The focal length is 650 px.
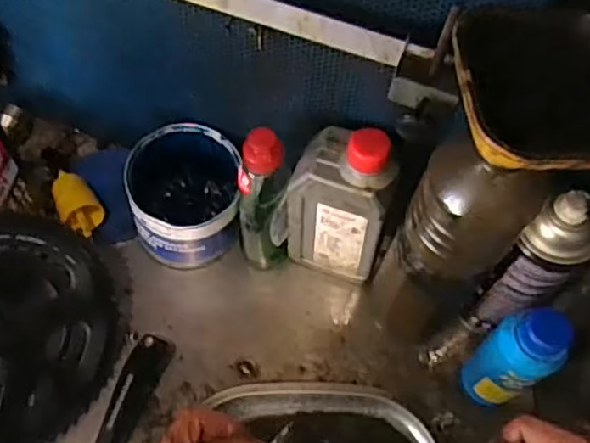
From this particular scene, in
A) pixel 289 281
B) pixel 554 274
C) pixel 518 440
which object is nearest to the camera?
pixel 518 440

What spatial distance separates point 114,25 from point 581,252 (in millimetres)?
395

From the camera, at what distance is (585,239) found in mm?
457

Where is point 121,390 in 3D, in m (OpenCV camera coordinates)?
(-0.141, 0.138, 0.519)

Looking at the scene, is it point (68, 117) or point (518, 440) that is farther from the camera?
point (68, 117)

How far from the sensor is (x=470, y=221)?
0.400 metres

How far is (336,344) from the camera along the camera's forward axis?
1.915ft

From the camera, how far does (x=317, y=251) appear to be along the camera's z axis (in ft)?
1.908

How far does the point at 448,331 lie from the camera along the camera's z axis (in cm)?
59.0

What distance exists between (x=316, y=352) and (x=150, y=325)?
0.154 m

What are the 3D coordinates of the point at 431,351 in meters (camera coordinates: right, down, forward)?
(0.123, 0.117, 0.585)

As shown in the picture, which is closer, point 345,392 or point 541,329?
point 541,329

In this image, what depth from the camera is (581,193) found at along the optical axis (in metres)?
0.444

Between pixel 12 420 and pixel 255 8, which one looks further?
pixel 12 420

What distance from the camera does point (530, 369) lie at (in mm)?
454

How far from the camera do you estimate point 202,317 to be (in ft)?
1.984

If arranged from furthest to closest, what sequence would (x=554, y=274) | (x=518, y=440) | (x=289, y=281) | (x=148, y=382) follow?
(x=289, y=281) → (x=148, y=382) → (x=554, y=274) → (x=518, y=440)

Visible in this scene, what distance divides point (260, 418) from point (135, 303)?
164 millimetres

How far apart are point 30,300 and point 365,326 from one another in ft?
0.951

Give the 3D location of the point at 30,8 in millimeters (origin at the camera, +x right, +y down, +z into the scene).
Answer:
(-224, -180, 549)

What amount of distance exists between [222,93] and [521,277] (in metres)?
0.281

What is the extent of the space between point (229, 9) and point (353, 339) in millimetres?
307

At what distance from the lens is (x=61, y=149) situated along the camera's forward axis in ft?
2.163
